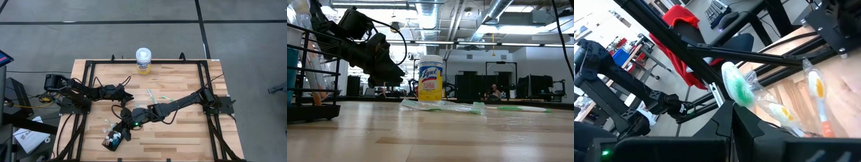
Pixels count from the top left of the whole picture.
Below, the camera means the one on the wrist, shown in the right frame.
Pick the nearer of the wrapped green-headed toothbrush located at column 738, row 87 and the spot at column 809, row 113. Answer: the wrapped green-headed toothbrush located at column 738, row 87
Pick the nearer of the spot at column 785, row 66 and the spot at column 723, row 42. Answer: the spot at column 785, row 66
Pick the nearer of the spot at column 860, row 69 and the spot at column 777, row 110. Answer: the spot at column 777, row 110
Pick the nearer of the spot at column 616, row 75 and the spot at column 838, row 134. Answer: the spot at column 838, row 134
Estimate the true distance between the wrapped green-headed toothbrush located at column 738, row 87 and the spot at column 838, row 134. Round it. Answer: 0.28 metres
